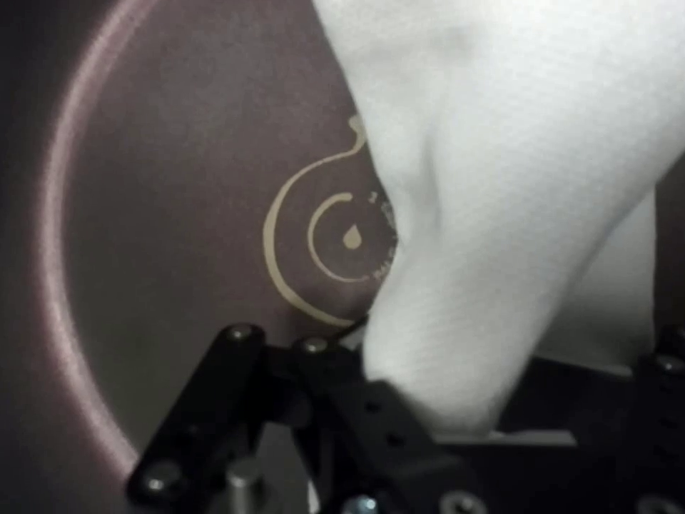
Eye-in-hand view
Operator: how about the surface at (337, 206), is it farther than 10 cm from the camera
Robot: yes
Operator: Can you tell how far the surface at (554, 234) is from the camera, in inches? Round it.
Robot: 4 in
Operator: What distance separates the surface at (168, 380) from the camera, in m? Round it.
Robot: 0.19 m
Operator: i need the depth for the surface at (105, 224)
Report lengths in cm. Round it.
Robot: 19 cm
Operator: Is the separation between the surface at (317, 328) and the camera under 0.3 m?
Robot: yes
